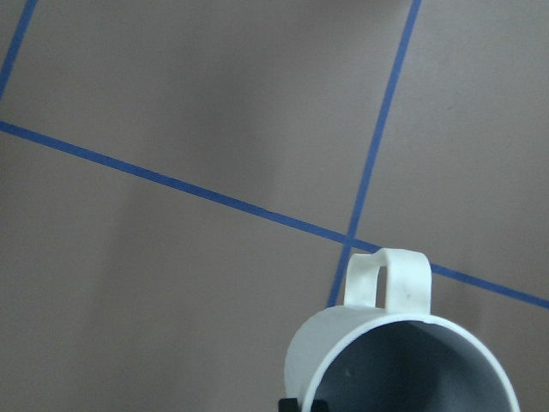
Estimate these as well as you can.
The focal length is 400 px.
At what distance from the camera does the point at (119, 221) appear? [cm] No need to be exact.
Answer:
About 42 cm.
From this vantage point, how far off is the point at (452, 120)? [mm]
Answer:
Estimated at 465 mm.
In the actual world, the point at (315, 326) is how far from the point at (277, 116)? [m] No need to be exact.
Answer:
The distance is about 0.28 m.
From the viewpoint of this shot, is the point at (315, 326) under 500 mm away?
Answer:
yes
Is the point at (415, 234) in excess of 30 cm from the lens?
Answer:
yes
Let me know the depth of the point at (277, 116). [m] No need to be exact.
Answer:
About 0.44 m.
